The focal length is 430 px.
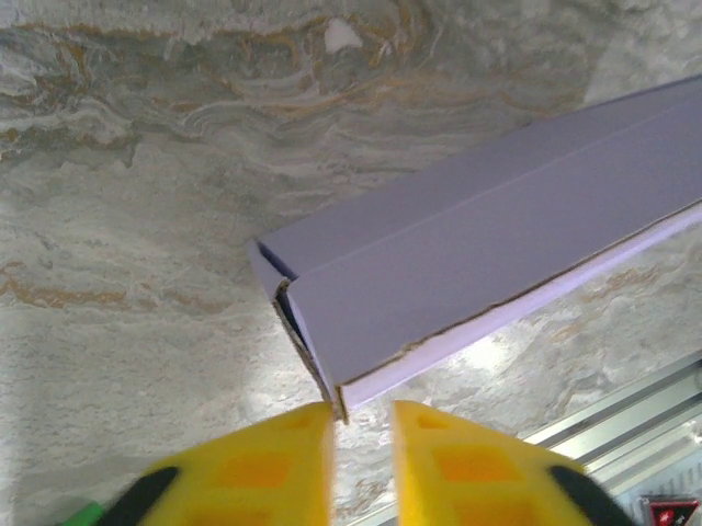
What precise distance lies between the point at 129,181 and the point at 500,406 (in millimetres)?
276

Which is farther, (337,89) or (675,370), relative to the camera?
(675,370)

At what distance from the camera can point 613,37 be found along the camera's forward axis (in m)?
0.294

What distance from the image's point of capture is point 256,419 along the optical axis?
255mm

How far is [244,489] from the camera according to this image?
0.061 m

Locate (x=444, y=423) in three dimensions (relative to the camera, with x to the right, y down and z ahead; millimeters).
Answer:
(16, 29, 78)

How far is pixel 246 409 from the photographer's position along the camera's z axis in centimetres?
25.3

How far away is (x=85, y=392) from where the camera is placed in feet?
0.742

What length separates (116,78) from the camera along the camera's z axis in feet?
0.697

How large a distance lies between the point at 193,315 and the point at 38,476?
115mm

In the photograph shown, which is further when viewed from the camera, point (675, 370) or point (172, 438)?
point (675, 370)

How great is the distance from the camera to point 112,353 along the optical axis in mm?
228

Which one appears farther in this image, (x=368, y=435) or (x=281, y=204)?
(x=368, y=435)

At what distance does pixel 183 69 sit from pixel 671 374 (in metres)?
0.420

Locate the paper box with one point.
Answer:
[494, 252]

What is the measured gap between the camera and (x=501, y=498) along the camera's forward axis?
0.187 feet

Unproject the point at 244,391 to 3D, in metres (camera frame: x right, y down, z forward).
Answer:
(-0.066, 0.075, 0.251)

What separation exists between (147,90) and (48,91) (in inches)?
1.73
